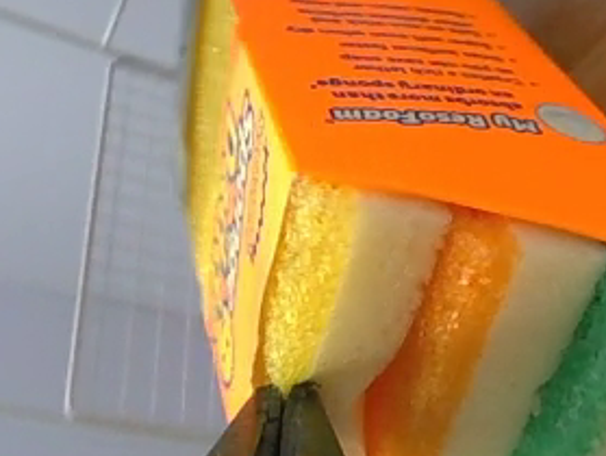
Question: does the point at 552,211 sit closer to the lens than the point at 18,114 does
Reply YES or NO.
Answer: YES.

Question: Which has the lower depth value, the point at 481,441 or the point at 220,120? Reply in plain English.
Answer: I'd say the point at 481,441.

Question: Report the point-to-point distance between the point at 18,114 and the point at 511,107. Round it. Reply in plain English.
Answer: My estimate is 49 cm.

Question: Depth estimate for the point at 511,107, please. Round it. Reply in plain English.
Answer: Around 15 cm.

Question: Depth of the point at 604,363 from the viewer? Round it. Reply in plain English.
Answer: It's 13 cm away.

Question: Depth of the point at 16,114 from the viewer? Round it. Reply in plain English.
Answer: Around 59 cm.

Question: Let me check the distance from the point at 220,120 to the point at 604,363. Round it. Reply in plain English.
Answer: About 9 cm.

